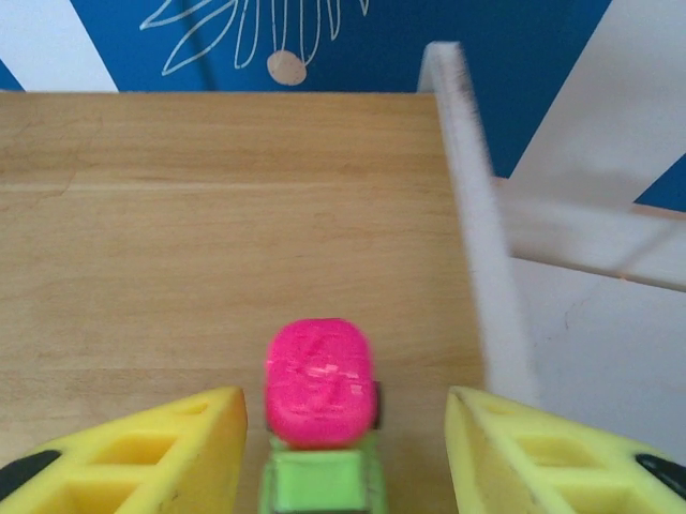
**Question:** Nearer to camera: the spot at (615, 122), or the pink-topped green truck at pixel (319, 380)?
**Answer:** The pink-topped green truck at pixel (319, 380)

**Question:** Is the gap between the camera and the spot at (467, 275) smaller than 20 centimetres?
**Answer:** Yep

**Question:** Now find how far the spot at (467, 275) is from the spot at (222, 434). Measure in centimeters. A rough figure will do. Write numbers in words.
**Answer:** Ten centimetres

**Question:** Is the spot at (594, 359) more than 30 centimetres from where the picture was taken?
**Answer:** Yep

